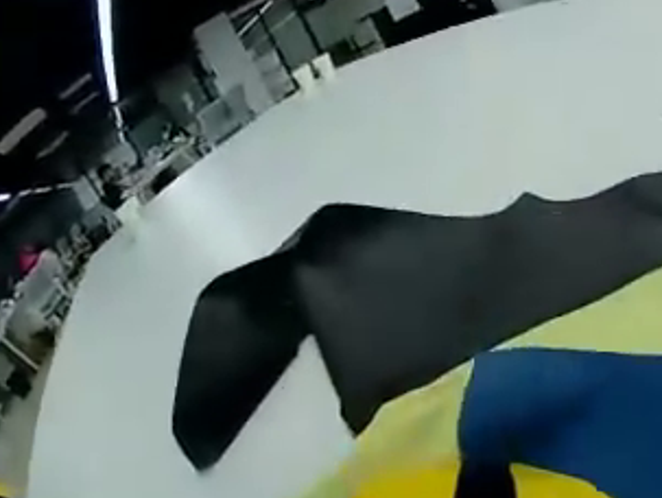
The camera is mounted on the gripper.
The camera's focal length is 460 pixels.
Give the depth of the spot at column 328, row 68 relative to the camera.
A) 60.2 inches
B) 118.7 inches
A) 60.2 inches
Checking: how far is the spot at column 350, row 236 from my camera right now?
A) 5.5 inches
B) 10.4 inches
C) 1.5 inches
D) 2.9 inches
B) 10.4 inches
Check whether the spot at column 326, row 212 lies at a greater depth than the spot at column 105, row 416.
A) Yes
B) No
B) No
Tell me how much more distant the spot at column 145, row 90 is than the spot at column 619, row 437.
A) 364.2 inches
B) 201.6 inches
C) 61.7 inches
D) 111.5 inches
B) 201.6 inches
